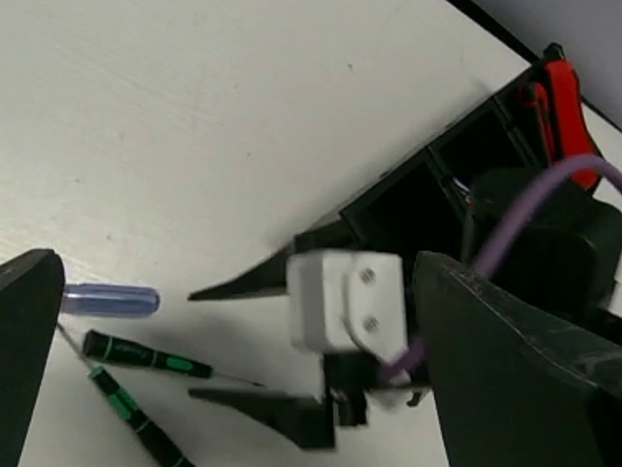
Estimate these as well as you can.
[request] In this photo, does the spot at <241, 243> lie less than 0.3 metres from the point the shot was taken from?
[reply] no
[request] What's the front-to-back distance from the spot at <494, 294> to the spot at <281, 48>, relative to the camera? A rough figure will do.
[reply] 0.48 metres
[request] Tell me how far into the scene the spot at <551, 205> sits, measured from the camera. A rough figure will do.
[reply] 0.31 metres
[request] Could you figure out which of the spot at <532, 108> and the spot at <535, 375> is farther away?
[reply] the spot at <532, 108>
[request] Distance from the spot at <83, 159> to the spot at <535, 375>? A rough figure will do.
[reply] 0.43 metres
